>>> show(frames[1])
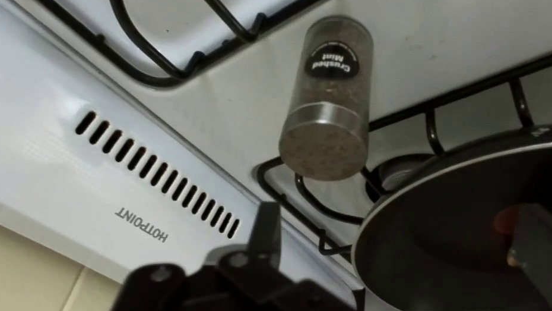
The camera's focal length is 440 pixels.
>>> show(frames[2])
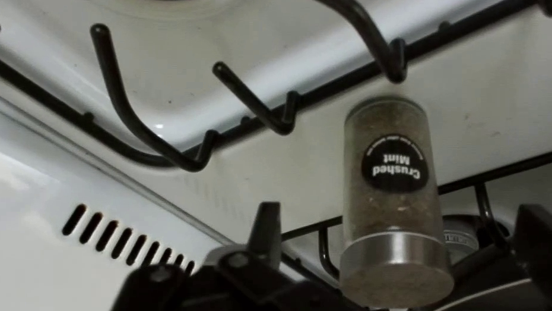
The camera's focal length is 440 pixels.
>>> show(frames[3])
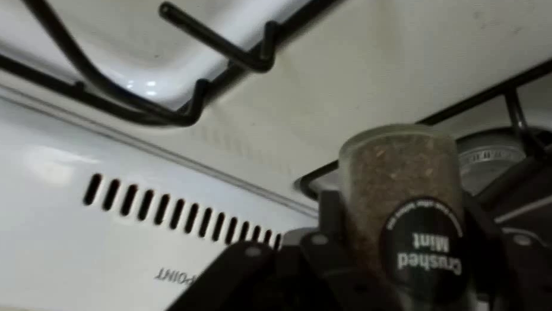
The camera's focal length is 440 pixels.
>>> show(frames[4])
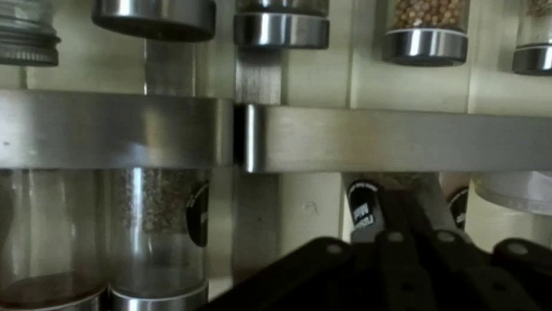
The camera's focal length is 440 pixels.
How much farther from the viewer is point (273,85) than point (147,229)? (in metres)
0.047 m.

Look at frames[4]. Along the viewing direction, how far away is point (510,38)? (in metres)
0.271 m.

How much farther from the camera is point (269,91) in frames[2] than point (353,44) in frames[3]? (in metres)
0.036 m.

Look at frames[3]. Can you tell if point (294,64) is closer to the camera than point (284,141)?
Yes.

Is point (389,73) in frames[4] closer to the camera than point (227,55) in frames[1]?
Yes.

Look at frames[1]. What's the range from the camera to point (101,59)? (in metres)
0.321 m.

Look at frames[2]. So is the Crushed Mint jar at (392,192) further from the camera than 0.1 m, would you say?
Yes.

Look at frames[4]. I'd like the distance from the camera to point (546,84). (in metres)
0.282 m.

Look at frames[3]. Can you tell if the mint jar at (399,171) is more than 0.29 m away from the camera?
No.

